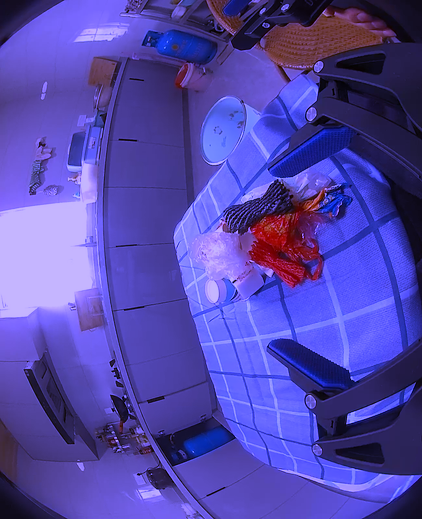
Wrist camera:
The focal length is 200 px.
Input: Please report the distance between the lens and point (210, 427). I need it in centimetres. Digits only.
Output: 143.3
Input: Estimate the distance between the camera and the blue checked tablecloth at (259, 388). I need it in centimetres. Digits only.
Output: 42.2
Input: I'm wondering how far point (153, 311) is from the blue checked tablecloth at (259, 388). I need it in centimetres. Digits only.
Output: 106.9
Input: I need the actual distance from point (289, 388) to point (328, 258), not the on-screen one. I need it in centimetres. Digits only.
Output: 29.0
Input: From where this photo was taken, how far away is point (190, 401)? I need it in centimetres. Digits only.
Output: 143.9
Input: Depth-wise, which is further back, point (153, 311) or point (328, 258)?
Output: point (153, 311)
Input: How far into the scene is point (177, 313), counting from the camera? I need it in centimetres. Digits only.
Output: 144.3
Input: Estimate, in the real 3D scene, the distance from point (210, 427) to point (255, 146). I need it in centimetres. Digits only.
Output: 216.0
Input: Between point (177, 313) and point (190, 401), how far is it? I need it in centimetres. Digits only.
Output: 85.0
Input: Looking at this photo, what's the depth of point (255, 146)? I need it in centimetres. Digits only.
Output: 36.5
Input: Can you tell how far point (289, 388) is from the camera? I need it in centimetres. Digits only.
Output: 34.3
